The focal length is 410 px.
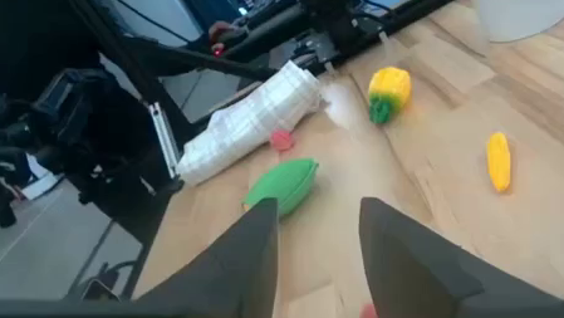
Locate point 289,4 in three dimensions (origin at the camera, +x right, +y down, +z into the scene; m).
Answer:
(0.022, -0.441, 1.141)

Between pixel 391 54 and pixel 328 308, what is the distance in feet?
1.501

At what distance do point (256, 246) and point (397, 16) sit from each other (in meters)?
0.731

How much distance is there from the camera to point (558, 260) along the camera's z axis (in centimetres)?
24.2

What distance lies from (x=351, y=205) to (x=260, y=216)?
308mm

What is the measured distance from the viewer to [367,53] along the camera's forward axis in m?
0.706

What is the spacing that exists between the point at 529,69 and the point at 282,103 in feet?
1.014

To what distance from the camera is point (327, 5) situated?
2.298ft

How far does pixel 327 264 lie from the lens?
0.344 metres

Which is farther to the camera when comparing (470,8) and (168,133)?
(168,133)

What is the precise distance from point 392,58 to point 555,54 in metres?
0.248

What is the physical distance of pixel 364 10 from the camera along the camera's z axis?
0.757 m

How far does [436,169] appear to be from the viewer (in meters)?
0.366

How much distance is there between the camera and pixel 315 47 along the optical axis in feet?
2.613

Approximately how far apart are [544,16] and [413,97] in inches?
6.56

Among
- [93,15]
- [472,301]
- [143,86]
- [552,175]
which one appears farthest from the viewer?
[143,86]

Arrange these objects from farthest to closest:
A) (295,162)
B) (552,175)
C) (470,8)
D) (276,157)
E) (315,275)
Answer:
1. (470,8)
2. (276,157)
3. (295,162)
4. (315,275)
5. (552,175)

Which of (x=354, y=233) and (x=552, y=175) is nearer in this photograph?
(x=552, y=175)

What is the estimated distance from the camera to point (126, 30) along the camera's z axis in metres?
0.719

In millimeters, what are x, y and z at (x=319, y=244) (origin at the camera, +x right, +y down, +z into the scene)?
(34, 77, 369)

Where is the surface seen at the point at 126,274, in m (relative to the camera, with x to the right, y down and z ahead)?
(-0.194, 0.144, 0.512)

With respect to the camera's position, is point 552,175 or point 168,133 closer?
point 552,175

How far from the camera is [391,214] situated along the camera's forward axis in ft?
0.308
